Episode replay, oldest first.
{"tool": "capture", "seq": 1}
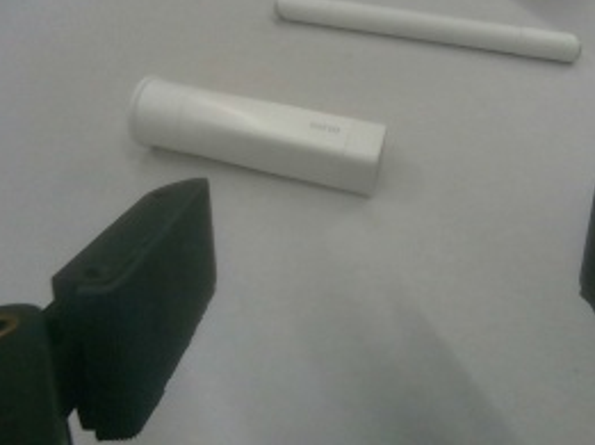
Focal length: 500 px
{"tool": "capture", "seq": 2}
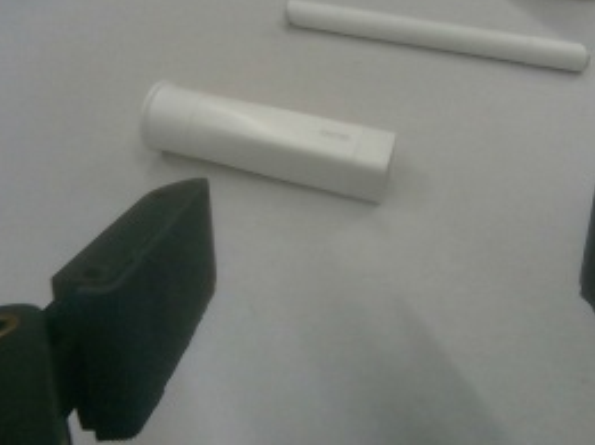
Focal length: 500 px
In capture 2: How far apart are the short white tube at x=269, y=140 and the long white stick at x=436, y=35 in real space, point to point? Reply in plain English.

Approximately 112 millimeters.

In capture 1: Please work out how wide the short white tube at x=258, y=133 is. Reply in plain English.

I'd put it at 24 millimeters.

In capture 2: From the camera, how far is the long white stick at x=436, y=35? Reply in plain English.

Its depth is about 240 millimeters.

